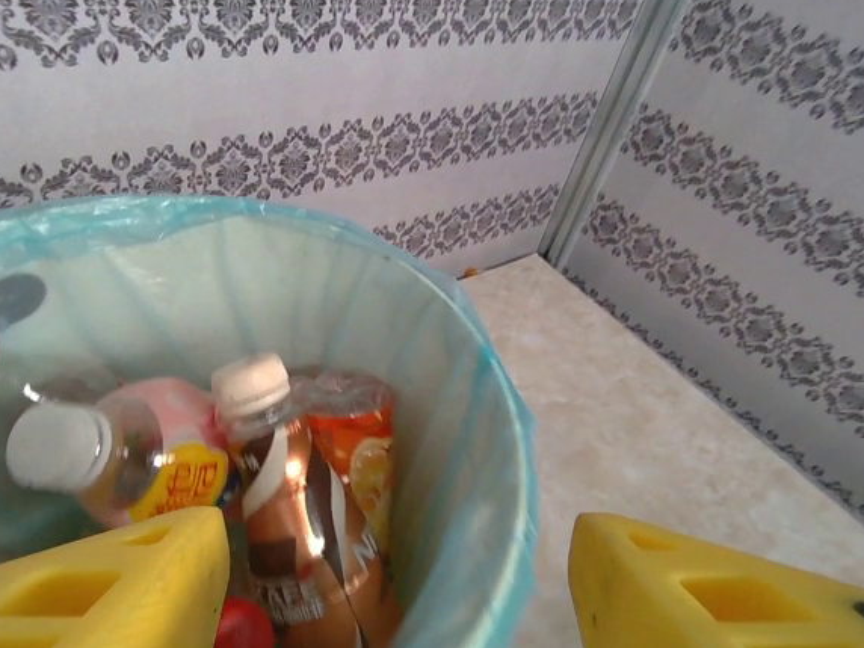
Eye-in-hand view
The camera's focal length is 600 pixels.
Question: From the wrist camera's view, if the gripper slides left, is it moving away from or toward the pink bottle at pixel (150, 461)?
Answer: toward

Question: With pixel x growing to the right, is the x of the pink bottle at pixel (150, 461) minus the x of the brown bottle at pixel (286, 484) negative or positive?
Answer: negative

